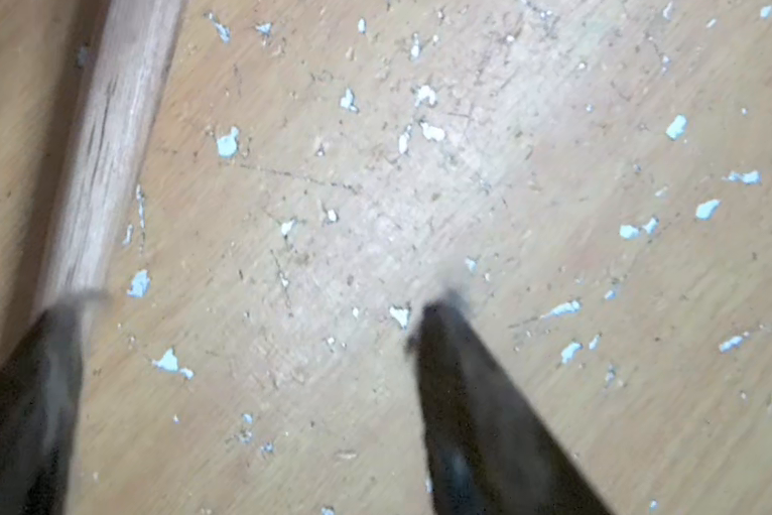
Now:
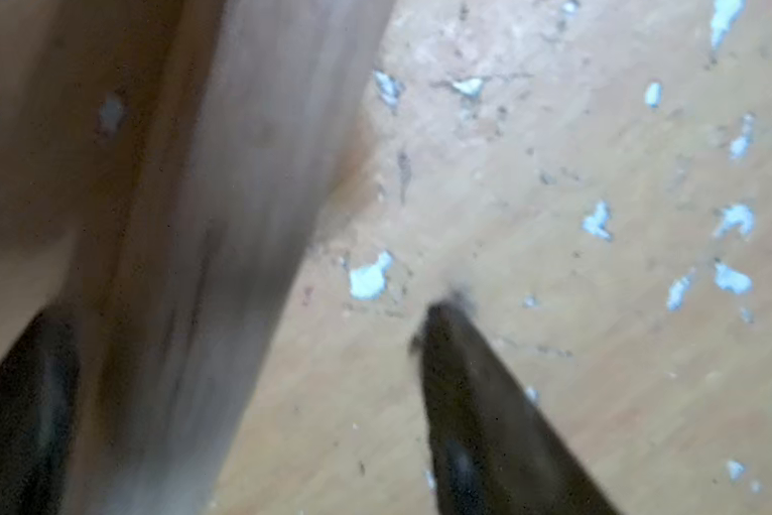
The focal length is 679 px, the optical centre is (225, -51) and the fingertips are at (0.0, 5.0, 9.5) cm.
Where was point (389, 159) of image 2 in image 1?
[229, 71]
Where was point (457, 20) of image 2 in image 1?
out of view
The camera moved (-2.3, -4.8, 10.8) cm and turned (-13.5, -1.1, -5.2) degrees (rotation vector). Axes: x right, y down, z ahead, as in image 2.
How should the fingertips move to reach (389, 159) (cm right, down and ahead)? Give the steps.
In image 1: (229, 71)
Lens distortion: small
With the camera's turn undone = (229, 71) rotated by (13.5, 1.1, 5.2) degrees = (238, -90)
Parallax in y = -90 − 159 = -249 px
Pixels from centre = -90 − (-51) = -39 px
Depth = (focal length × move down − pixels from centre × move ahead) / parallax = (679 × (-4.8) − (-39) × 10.8) / (-249) = (-3259.2 − (-421.2)) / (-249) = -2838 / (-249) = 11.4 cm
Right of the camera ≈ 2.7 cm
Down from the camera ≈ 3.3 cm
Offset = (right, down, depth) − fingertips = (2.7, 3.3, 11.4) − (0.0, 5.0, 9.5) = (2.7, -1.7, 1.9) cm
If I closed now, would that point be between the fingertips? no
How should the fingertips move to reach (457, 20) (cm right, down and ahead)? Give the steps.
In image 1: out of view, so can't triangulate
Depth ≈ 10.8 cm
Right of the camera = (x − centre x) × depth / focal length = (457 − 225) × 10.8 / 679 = 3.7 cm
Down from the camera = (y − centre y) × depth / focal length = (20 − (-51)) × 10.8 / 679 = 1.1 cm
Offset = (right, down, depth) − fingertips = (3.7, 1.1, 10.8) − (0.0, 5.0, 9.5) = (3.7, -3.9, 1.3) cm
If I closed now, would that point be between the fingertips? no
